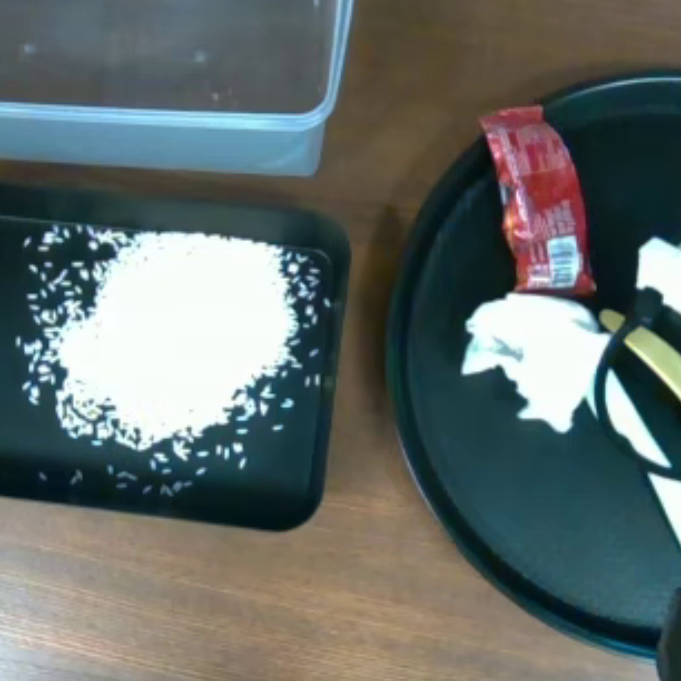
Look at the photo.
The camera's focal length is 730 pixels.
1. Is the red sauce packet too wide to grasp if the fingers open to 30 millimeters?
yep
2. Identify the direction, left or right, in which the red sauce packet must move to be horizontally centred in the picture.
left
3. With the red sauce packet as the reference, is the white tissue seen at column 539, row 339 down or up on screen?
down
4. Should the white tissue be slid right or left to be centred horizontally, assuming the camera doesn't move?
left
